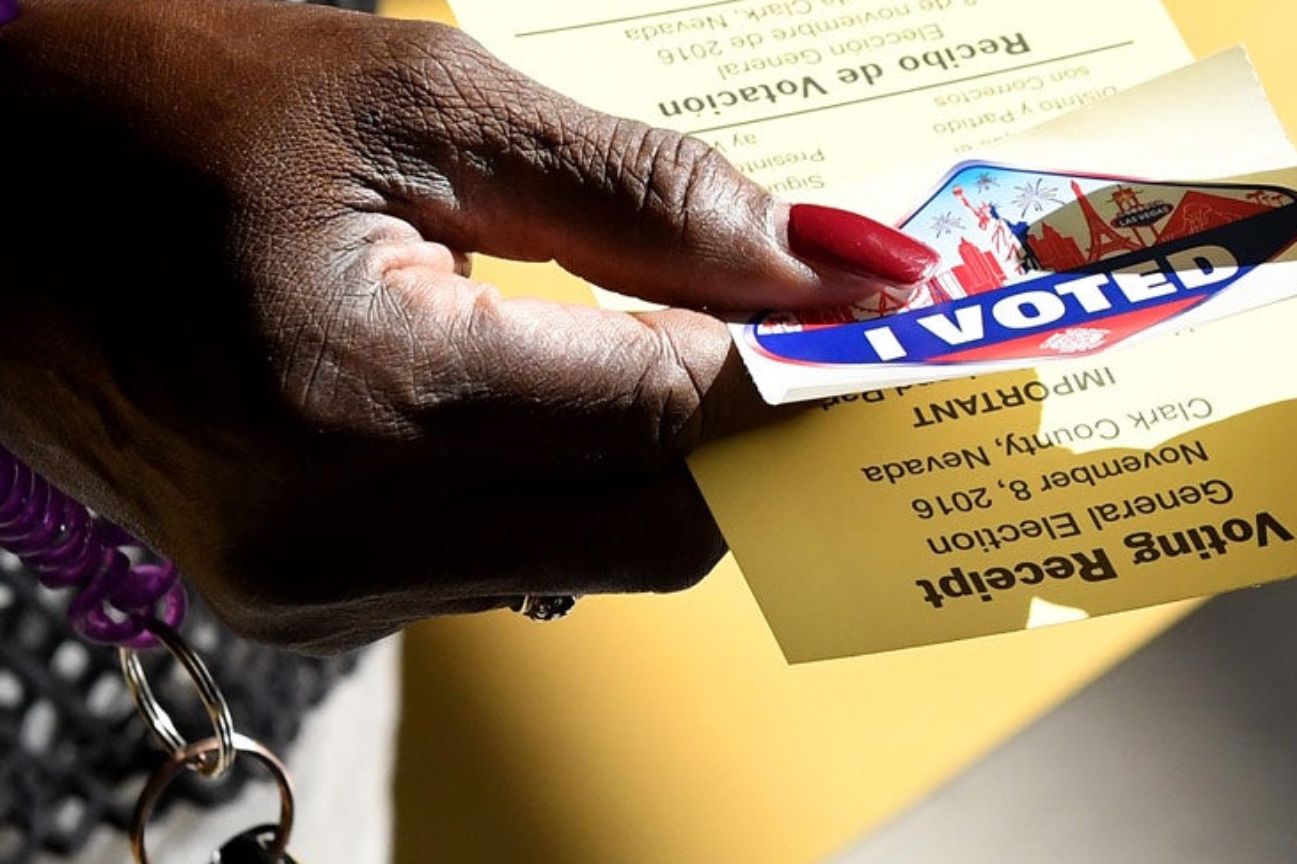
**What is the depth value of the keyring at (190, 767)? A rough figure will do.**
That's 564 millimeters.

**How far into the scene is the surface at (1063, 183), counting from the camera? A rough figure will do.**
587 millimeters, roughly.

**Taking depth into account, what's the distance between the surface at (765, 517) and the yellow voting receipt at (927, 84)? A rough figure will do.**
~94 millimeters

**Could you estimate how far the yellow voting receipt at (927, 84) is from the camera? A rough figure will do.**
Depth: 613 millimeters.

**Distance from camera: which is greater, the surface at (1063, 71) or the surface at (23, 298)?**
The surface at (1063, 71) sits farther back.

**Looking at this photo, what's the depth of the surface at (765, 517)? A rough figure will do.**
Depth: 544 millimeters.

